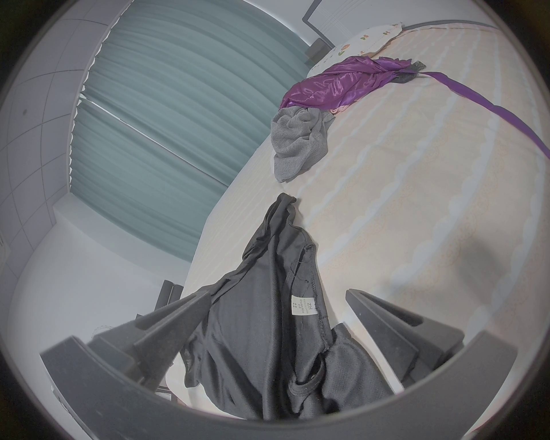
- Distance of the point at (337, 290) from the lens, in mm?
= 145
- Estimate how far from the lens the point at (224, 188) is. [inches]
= 65.7
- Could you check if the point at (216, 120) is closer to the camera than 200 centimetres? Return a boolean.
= true
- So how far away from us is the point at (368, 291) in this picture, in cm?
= 11.9
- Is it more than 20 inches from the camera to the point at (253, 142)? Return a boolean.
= true
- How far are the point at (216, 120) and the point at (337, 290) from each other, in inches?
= 63.9
